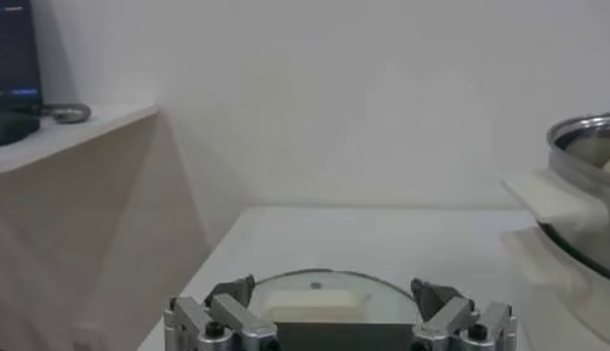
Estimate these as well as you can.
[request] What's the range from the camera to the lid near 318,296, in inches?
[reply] The depth is 15.4 in.
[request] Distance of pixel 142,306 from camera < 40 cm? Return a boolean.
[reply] False
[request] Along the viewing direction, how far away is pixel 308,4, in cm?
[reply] I'd say 65.9 cm.
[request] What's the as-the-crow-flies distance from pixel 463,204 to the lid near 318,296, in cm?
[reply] Approximately 42.5 cm.
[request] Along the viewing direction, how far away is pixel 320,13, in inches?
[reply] About 26.0 in from the camera.
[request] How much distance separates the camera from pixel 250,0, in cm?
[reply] About 67.5 cm from the camera.
